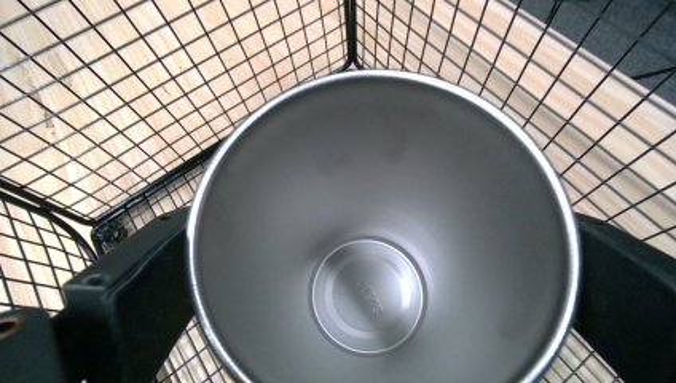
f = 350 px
which is deeper the spot at column 550, row 59 or the yellow tumbler at column 383, row 232
Reply in plain English. -> The more distant is the spot at column 550, row 59.
Estimate the camera's range to the spot at column 82, row 259. Give it in cm. Reply in plain English. -> About 19.8 centimetres.
How far from the camera would you say the spot at column 82, row 249 is? Give it in cm. Reply in plain English. -> Roughly 20.7 centimetres.
I want to know how far the spot at column 574, row 94 is from the camera. Give it in cm. Reply in plain English. -> I'd estimate 22.9 centimetres.
With the spot at column 187, row 308 as zero, what's the depth of the spot at column 42, row 189? Give it in cm. Reply in plain English. -> by 15.3 centimetres
Find out if the spot at column 617, row 85 is farther than 9.5 centimetres from the camera
Write 1 for yes and 0 for no. -> 1
Can you estimate how far the yellow tumbler at column 383, row 232 is from the spot at column 82, row 259? Give it in cm. Reply in plain English. -> I get 18.6 centimetres.
